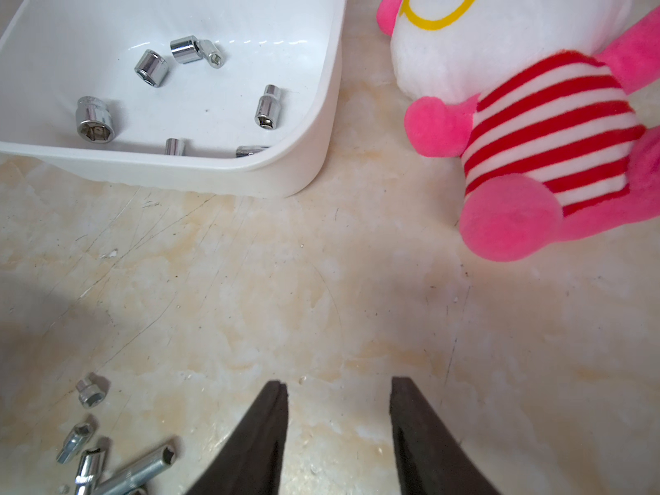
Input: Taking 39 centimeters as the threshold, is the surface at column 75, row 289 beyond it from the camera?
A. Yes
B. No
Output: B. No
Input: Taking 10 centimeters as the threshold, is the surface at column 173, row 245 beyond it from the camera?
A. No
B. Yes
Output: B. Yes
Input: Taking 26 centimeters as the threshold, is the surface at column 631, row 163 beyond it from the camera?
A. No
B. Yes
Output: A. No
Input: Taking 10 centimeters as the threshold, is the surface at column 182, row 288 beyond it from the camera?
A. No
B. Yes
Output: B. Yes
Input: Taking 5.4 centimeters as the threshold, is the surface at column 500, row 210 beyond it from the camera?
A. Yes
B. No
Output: A. Yes
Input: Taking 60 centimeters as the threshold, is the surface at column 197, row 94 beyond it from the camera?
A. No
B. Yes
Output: A. No
